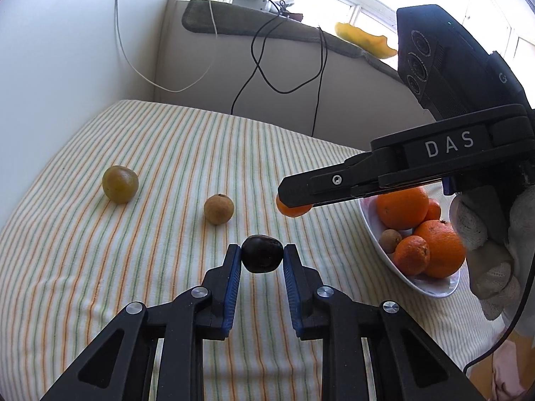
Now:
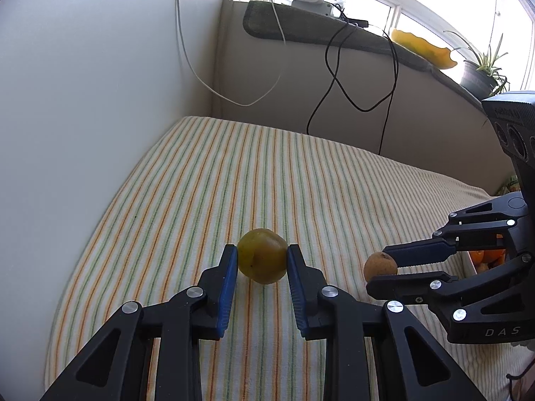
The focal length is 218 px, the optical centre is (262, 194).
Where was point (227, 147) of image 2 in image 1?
[143, 120]
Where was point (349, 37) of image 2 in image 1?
[277, 28]
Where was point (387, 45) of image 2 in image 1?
[317, 34]
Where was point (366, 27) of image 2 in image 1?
[300, 20]
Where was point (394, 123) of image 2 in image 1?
[324, 108]
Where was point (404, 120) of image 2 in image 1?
[335, 105]
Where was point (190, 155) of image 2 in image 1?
[112, 127]
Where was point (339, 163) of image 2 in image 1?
[237, 132]
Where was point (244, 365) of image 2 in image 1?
[102, 265]
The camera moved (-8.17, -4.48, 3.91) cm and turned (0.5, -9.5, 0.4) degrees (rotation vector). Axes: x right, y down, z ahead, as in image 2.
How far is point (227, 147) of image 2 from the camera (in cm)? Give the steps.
Match in image 1: (143, 120)
Lens distortion: too large to triangulate
Estimated depth ≈ 24.2 cm
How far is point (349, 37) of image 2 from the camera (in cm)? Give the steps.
Match in image 1: (277, 28)
Lens distortion: too large to triangulate
Estimated depth ≈ 31.9 cm
